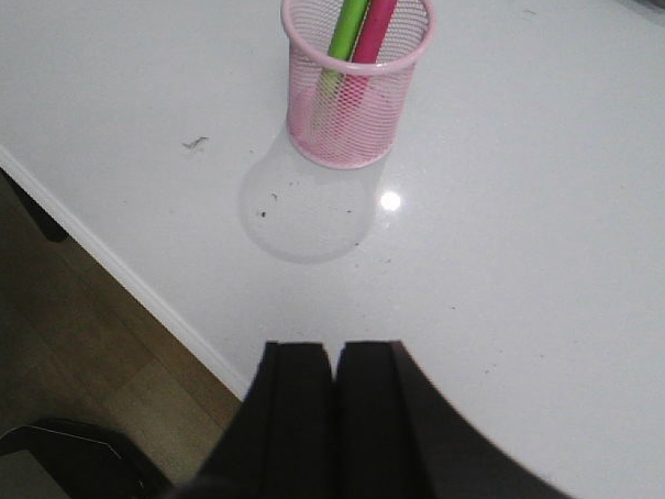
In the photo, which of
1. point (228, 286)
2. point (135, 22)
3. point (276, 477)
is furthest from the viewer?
point (135, 22)

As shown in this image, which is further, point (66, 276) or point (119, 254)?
point (66, 276)

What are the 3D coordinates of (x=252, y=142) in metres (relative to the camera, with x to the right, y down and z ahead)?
(-0.057, -0.077, 0.385)

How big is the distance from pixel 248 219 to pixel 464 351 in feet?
0.523

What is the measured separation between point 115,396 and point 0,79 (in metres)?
0.788

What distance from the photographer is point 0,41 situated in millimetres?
407

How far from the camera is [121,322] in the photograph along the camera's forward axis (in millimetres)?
1109

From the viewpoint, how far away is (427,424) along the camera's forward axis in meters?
0.083

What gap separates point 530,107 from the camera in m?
0.422

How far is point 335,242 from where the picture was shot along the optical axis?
13.95 inches

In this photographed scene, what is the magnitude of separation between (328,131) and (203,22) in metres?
0.167

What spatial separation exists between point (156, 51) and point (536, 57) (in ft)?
1.002

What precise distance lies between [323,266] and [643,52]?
341mm

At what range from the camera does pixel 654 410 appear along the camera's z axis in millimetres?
323

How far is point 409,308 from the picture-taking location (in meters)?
0.338

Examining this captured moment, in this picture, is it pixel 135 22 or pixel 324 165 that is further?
pixel 135 22

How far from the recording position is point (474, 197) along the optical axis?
14.95 inches

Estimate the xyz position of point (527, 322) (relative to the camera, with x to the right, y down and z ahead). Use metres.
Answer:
(0.121, 0.045, 0.341)

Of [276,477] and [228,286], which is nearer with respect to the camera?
[276,477]

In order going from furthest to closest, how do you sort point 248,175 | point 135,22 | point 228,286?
point 135,22
point 248,175
point 228,286

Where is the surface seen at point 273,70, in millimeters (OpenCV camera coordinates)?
(-46, -138, 417)

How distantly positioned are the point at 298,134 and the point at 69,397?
0.892 meters

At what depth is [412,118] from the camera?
407 millimetres
